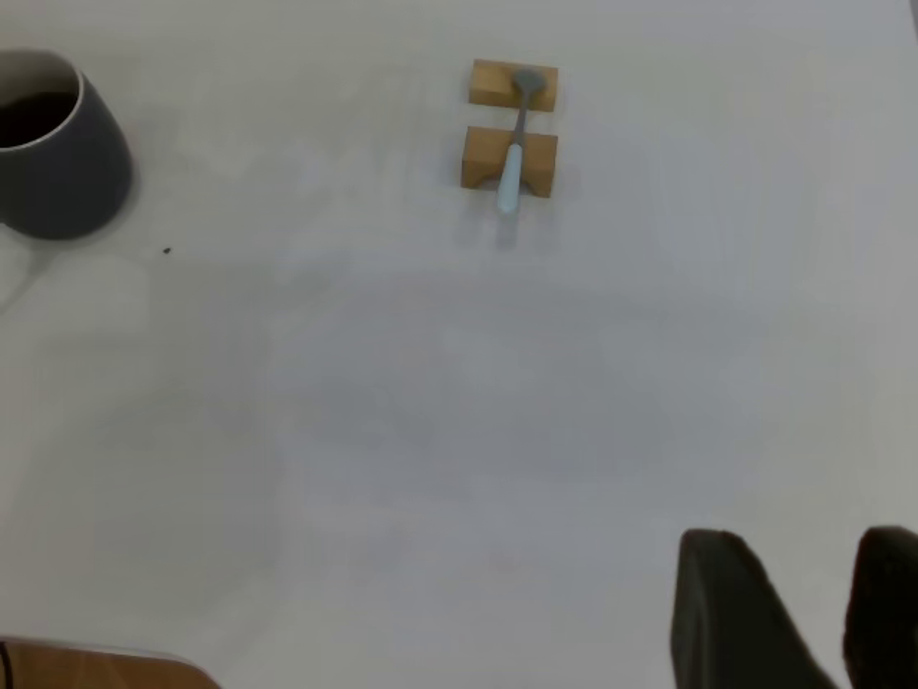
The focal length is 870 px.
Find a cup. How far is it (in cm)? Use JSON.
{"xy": [58, 158], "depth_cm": 49.2}
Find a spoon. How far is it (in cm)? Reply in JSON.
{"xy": [508, 165], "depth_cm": 55.1}
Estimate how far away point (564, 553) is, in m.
0.47
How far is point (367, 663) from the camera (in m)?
0.44
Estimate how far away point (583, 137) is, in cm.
61.0
